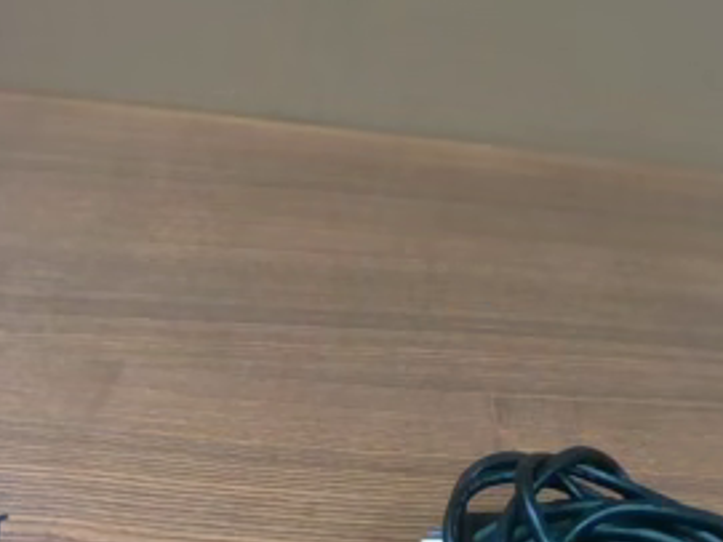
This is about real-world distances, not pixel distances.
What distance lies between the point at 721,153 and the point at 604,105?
0.332 feet

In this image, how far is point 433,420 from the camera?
37.2 centimetres

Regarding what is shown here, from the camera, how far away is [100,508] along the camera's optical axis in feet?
1.039

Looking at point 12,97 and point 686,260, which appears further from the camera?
point 12,97

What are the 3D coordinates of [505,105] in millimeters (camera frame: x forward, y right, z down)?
(617, 105, -120)

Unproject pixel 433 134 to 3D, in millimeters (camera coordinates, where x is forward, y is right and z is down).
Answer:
(628, 54, -99)

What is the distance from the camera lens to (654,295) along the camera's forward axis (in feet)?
1.553

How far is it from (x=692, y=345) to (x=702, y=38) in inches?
10.21

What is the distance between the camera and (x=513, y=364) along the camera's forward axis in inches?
16.13

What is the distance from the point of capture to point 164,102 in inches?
24.59

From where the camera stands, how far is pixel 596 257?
501mm

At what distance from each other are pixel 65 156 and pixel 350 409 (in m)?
0.277

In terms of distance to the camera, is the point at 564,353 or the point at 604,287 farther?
the point at 604,287

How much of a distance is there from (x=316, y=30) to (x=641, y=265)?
270mm

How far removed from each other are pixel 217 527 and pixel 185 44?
0.385 meters

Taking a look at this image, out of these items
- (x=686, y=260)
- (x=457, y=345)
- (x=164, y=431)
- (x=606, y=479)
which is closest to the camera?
(x=606, y=479)

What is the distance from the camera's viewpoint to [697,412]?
0.392 meters

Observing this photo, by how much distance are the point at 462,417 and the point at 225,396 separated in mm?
102

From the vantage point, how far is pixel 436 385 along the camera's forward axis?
391 millimetres

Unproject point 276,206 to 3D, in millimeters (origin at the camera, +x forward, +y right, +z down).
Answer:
(515, -49, -38)

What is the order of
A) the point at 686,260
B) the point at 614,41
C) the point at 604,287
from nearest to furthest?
1. the point at 604,287
2. the point at 686,260
3. the point at 614,41

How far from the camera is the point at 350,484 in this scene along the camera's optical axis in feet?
1.105

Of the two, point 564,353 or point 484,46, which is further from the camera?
point 484,46
